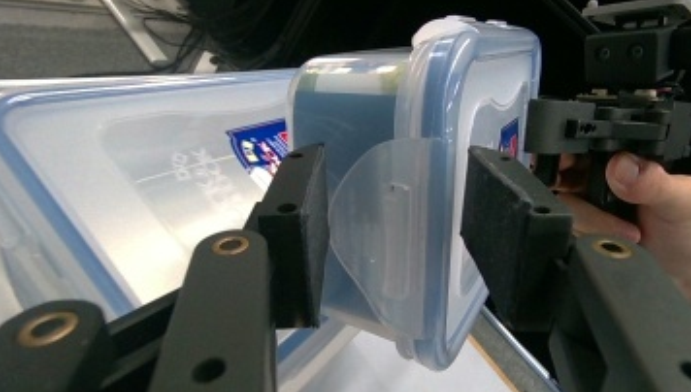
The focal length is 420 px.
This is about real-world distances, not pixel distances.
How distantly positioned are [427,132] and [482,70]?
0.142 ft

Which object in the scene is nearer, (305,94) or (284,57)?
(305,94)

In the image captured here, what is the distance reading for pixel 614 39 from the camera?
0.232 m

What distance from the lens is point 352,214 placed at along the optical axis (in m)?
0.142

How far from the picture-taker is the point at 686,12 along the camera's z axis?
21.0cm

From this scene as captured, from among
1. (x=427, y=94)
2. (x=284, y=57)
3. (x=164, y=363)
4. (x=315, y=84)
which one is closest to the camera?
(x=164, y=363)

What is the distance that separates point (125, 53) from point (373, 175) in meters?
1.757

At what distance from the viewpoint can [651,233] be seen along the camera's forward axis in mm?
228

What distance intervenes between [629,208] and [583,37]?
1.073 meters

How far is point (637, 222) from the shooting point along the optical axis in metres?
0.232

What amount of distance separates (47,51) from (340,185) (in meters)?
1.639

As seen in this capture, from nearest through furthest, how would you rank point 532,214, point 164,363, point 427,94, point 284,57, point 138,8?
1. point 164,363
2. point 532,214
3. point 427,94
4. point 284,57
5. point 138,8

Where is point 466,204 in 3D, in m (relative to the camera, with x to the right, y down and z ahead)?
(0.032, 0.002, 0.110)

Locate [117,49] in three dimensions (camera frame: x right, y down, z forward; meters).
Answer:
(-0.837, -0.540, 1.583)

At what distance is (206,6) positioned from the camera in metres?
1.689

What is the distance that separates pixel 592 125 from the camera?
0.182m

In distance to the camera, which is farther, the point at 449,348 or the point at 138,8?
the point at 138,8

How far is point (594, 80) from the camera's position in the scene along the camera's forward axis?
0.248 meters

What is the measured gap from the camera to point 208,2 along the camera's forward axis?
1.680 metres

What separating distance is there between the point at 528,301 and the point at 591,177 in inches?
7.70

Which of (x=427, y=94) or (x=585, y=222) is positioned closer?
(x=427, y=94)

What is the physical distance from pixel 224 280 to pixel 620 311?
0.058 meters

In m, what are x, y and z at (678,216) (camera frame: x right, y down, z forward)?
(0.176, 0.011, 0.212)
